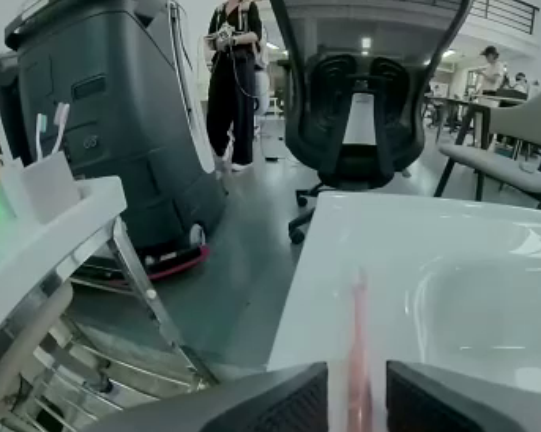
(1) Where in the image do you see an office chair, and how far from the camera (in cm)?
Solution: (368, 49), 57.9 cm
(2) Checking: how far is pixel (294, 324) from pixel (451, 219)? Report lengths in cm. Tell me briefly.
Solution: About 18.3 cm.
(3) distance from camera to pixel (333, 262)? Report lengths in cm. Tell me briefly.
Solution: Somewhere near 19.8 cm.
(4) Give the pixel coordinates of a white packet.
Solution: I can't find the white packet in this picture.
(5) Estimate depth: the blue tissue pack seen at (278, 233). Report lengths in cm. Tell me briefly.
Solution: I can't answer that: there isn't a blue tissue pack in the photo.
